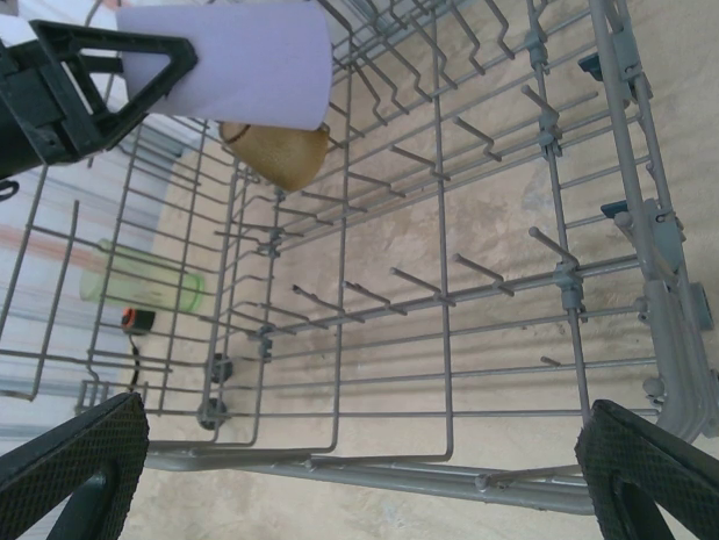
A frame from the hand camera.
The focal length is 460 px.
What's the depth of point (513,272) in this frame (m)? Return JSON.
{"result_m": 0.342}
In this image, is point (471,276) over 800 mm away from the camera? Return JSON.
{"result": false}
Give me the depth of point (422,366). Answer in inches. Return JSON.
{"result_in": 14.7}
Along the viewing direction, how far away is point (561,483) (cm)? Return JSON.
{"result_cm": 14.8}
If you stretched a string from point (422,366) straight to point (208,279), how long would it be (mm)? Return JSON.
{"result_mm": 401}
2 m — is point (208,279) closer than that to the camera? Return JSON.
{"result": true}
